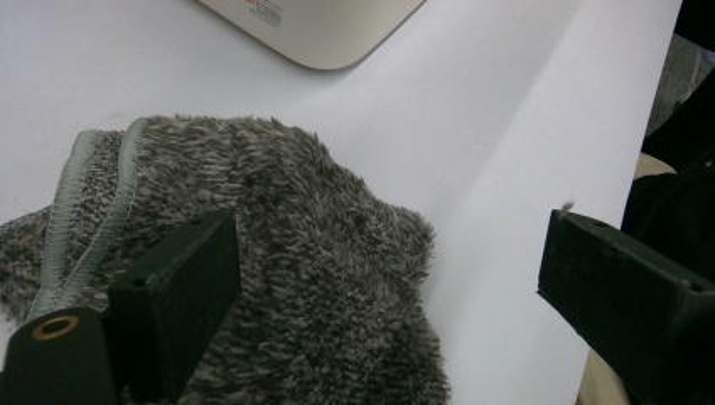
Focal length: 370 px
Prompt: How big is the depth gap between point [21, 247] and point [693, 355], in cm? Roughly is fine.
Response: 6 centimeters

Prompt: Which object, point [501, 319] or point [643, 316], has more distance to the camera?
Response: point [501, 319]

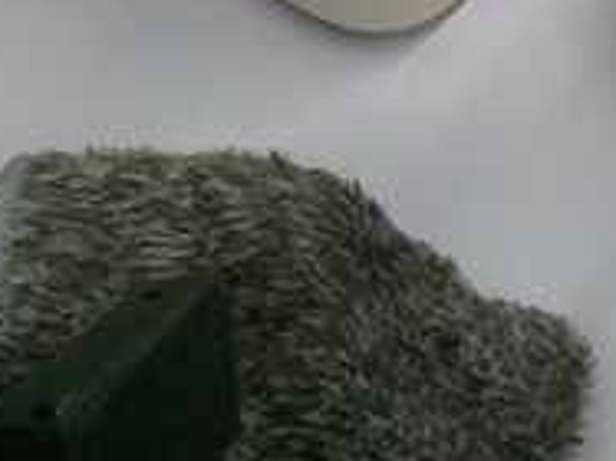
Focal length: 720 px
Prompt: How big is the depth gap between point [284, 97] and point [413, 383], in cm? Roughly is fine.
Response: 9 centimeters

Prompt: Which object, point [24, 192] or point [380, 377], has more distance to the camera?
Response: point [24, 192]

